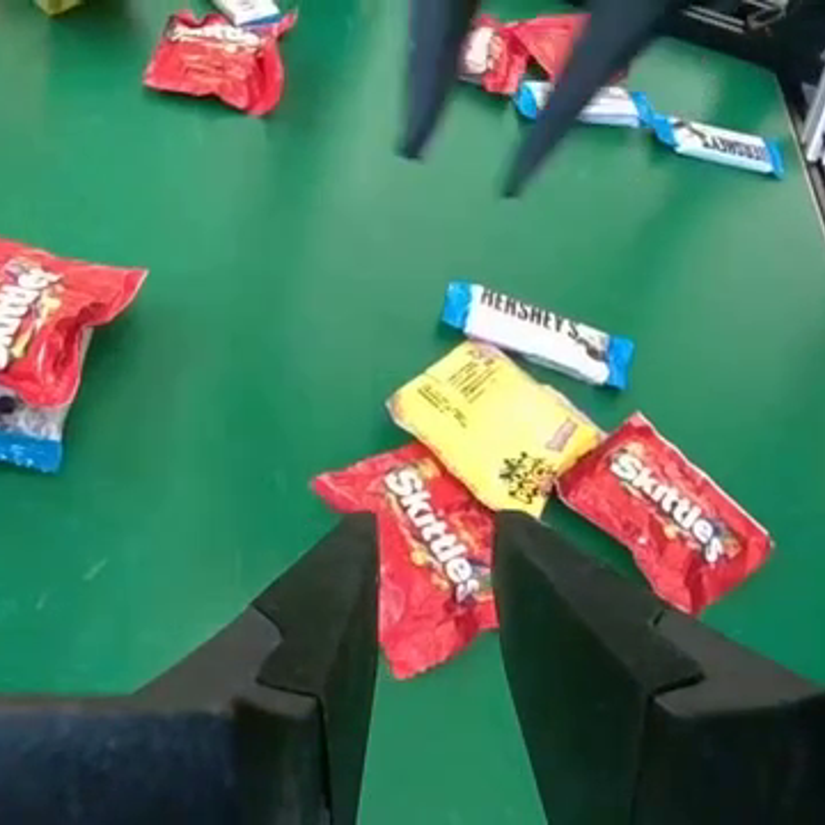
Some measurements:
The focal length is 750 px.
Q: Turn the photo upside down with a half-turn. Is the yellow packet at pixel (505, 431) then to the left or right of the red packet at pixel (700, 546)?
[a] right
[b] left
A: [a]
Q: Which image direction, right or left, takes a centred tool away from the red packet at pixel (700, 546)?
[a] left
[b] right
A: [a]
